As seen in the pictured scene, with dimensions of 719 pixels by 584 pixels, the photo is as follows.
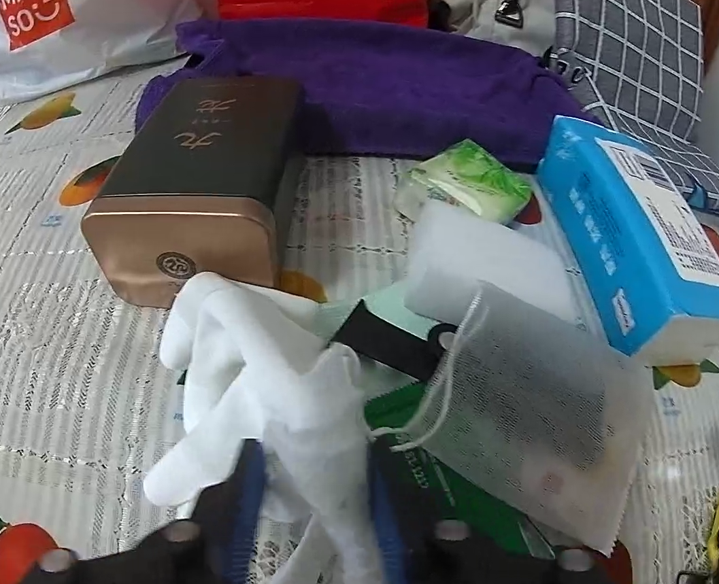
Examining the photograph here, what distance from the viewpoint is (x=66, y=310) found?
0.178m

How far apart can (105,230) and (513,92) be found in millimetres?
388

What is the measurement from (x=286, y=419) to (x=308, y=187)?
0.173 m

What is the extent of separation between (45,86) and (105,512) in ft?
1.436

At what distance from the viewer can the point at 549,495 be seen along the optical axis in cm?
14.0

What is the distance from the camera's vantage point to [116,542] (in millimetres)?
119

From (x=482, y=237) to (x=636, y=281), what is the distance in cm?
8.8

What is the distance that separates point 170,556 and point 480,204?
0.215 m

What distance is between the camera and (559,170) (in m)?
0.252

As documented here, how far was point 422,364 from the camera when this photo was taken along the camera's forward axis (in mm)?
171

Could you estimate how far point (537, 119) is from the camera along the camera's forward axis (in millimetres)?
330

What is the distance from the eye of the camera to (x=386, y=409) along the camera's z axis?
153 millimetres

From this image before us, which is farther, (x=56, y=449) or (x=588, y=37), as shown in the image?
(x=588, y=37)

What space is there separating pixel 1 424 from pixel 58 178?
0.188 metres

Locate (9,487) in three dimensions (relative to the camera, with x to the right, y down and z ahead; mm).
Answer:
(-152, 81, 119)

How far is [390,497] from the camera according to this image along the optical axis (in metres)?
0.086

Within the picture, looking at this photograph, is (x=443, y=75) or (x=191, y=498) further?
(x=443, y=75)

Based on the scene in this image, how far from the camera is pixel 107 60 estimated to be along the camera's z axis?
315 mm

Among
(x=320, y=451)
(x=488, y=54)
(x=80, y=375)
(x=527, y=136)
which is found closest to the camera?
(x=320, y=451)

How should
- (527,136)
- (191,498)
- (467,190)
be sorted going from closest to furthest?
(191,498), (467,190), (527,136)

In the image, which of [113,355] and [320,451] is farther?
[113,355]

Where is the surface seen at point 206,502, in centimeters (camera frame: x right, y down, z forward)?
(-3.4, 4.7, 8.0)

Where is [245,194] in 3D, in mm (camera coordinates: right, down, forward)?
(-41, -36, 146)
